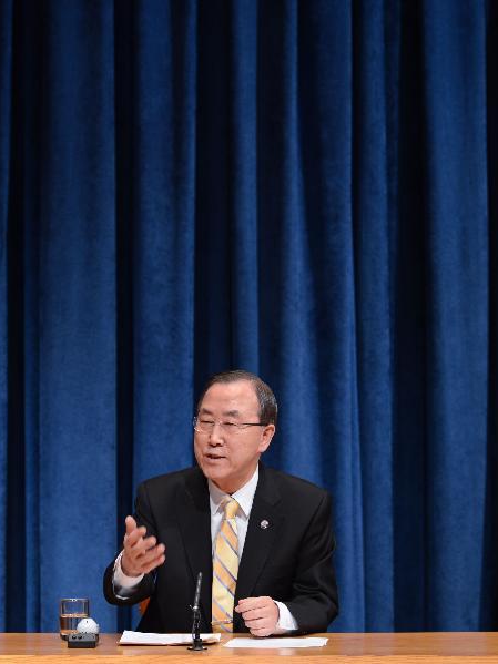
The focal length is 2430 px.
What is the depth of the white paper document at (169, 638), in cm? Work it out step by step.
Opposite edges: (119, 638), (221, 638)
Real size ≈ 23.6 cm
Size in pixels = 221 - 119 = 102 px
Depth = focal length × real size / size in pixels = 2430 × 23.6 / 102 = 562.2 cm
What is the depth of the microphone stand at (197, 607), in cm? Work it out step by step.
Opposite edges: (199, 572), (196, 651)
Real size ≈ 17.6 cm
Size in pixels = √((199 - 196)² + (651 - 572)²) = 79 px
Depth = focal length × real size / size in pixels = 2430 × 17.6 / 79 = 541.4 cm
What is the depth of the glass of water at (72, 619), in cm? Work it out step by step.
Opposite edges: (66, 597), (66, 639)
Real size ≈ 9.9 cm
Size in pixels = 639 - 597 = 42 px
Depth = focal length × real size / size in pixels = 2430 × 9.9 / 42 = 572.8 cm
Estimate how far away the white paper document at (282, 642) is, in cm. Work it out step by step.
Opposite edges: (225, 643), (327, 642)
Real size ≈ 23.5 cm
Size in pixels = √((327 - 225)² + (643 - 642)²) = 102 px
Depth = focal length × real size / size in pixels = 2430 × 23.5 / 102 = 559.9 cm
